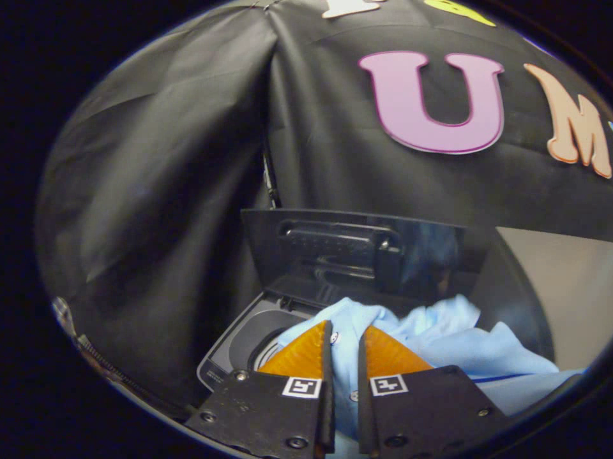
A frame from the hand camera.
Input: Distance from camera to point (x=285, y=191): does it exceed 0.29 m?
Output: yes
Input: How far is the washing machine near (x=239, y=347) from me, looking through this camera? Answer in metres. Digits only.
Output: 0.325
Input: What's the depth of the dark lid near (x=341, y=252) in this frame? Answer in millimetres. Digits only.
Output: 281
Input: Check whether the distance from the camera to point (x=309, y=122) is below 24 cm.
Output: no
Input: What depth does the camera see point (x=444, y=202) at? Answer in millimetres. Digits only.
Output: 360
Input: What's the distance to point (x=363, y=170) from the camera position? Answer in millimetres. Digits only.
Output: 428
